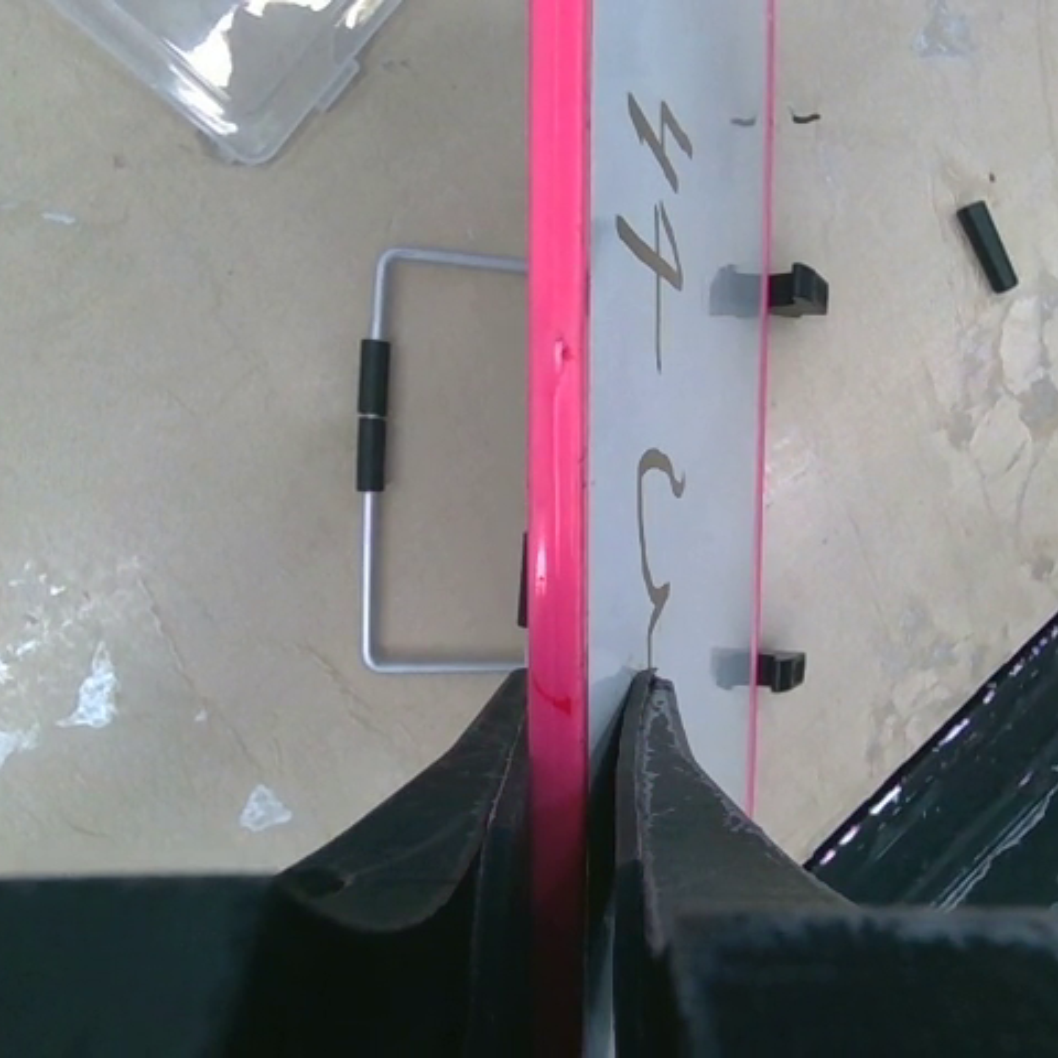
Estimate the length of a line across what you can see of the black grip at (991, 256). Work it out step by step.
Real size: about 3.9 cm
Edges: (970, 206), (1006, 289)
Size in pixels = sqrt((1006 - 970)^2 + (289 - 206)^2) = 90 px
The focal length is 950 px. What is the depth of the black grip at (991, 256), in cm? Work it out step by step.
Depth = focal length * real size / size in pixels = 950 * 3.9 / 90 = 41.2 cm
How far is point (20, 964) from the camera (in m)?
0.033
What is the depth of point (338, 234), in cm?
33.2
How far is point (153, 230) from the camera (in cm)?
31.3
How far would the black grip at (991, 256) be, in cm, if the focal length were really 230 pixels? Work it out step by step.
Depth = focal length * real size / size in pixels = 230 * 3.9 / 90 = 10.0 cm
